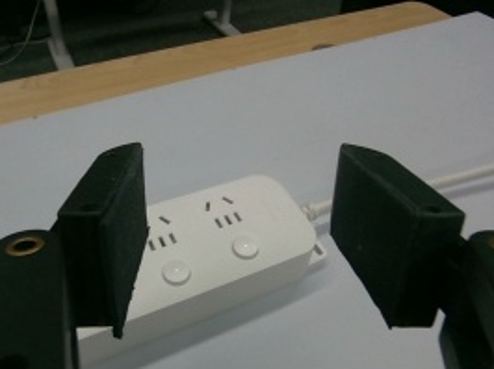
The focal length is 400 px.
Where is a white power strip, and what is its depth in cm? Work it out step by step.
Location: (233, 245)
Opposite edges: (162, 203), (207, 315)
Span in pixels = √((207 - 162)² + (315 - 203)²) = 121 px
Actual span ≈ 7.1 cm
Depth = focal length × actual span / span in pixels = 400 × 7.1 / 121 = 23.5 cm
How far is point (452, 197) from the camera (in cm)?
31.4
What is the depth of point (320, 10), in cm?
213.6
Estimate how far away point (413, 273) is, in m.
0.080
